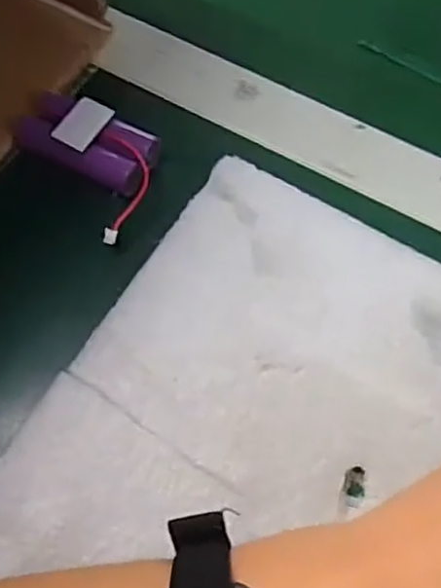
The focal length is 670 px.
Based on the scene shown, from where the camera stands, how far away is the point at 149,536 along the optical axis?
0.28 m

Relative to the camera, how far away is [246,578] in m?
0.22

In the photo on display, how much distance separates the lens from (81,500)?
0.28 m

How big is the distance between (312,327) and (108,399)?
0.10 meters

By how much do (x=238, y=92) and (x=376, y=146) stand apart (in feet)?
0.27

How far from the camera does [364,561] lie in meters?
0.21

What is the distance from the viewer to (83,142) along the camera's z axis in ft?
1.17

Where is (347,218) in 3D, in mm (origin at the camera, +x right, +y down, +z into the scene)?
(64, -38, 344)

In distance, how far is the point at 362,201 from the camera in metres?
0.36

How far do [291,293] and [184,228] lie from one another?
0.208 ft

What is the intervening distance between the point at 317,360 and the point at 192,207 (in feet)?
0.33

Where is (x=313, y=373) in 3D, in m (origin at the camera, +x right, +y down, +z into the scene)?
(0.043, 0.037, 0.308)

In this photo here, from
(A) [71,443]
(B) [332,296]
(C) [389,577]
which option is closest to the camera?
(C) [389,577]

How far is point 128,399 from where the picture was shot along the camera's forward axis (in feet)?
0.99

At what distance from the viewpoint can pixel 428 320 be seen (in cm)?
31.9

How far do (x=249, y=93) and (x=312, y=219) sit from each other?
0.10m

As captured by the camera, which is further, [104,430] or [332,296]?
[332,296]

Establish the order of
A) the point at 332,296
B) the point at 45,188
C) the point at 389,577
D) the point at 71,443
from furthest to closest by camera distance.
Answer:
the point at 45,188 → the point at 332,296 → the point at 71,443 → the point at 389,577

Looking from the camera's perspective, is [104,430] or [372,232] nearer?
[104,430]

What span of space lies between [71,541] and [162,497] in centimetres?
4.2

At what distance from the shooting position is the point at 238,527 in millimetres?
278

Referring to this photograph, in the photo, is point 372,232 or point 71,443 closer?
point 71,443

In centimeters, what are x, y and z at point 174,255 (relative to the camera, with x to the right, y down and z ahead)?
(-2.3, -1.9, 33.4)
